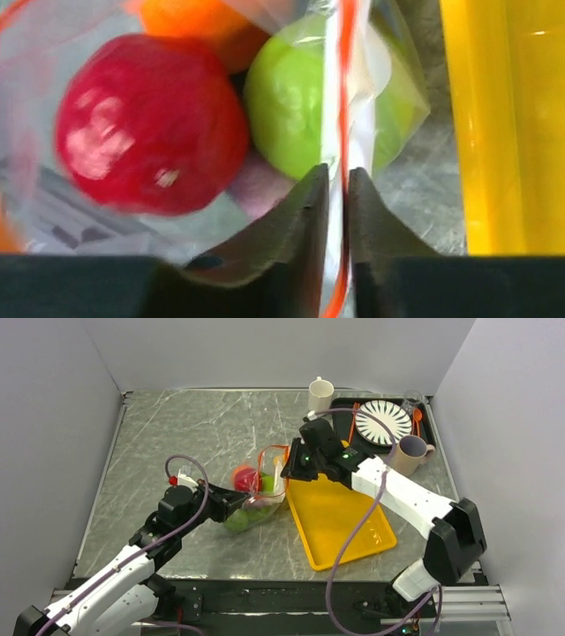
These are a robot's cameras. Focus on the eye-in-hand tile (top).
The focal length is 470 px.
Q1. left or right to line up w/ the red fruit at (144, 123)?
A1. Pretty sure it's left.

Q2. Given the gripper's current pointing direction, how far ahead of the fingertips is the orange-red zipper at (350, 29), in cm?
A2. 4 cm in the pointing direction.

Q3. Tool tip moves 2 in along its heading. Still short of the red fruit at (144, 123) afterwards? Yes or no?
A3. No.

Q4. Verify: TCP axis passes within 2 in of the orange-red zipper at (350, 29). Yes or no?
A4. Yes.

